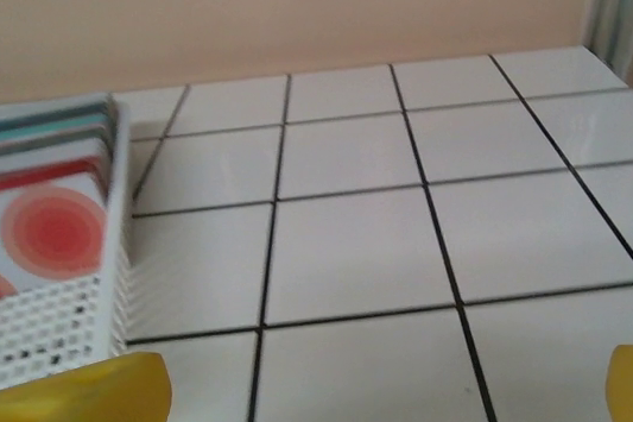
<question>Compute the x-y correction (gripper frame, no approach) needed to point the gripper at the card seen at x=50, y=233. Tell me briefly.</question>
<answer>Move the gripper 17.6 cm left and 5.4 cm down.</answer>
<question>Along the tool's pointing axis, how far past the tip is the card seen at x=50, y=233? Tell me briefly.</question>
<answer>It's 14.7 cm.</answer>
